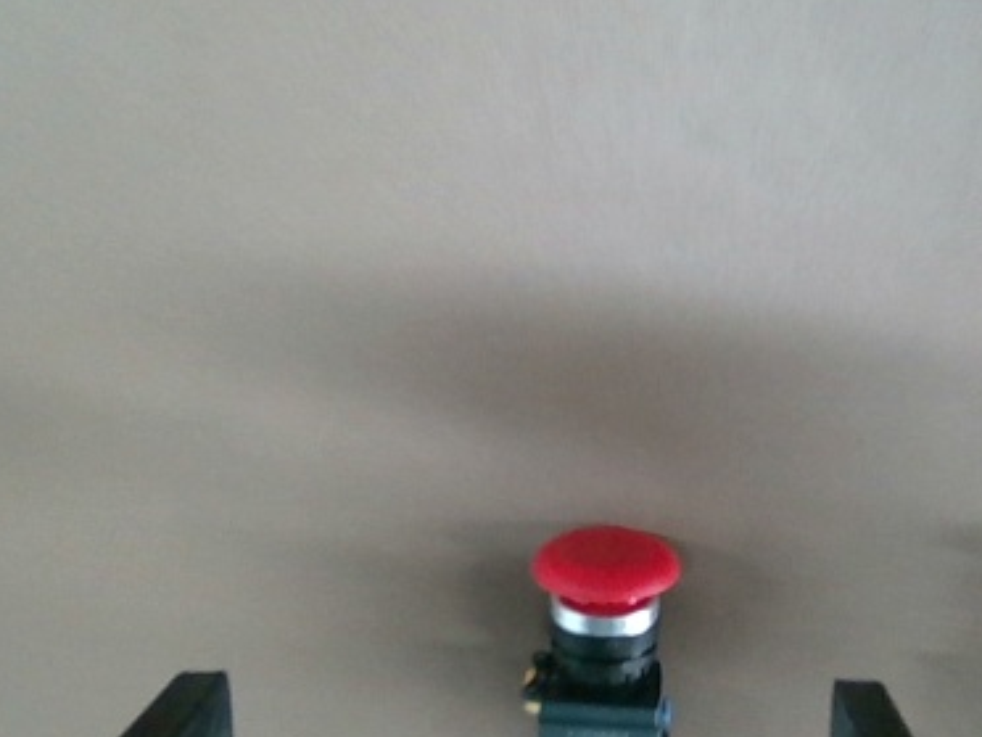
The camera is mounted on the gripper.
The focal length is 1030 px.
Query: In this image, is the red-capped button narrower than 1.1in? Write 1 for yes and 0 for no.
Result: 0
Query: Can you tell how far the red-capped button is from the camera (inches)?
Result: 10.5in
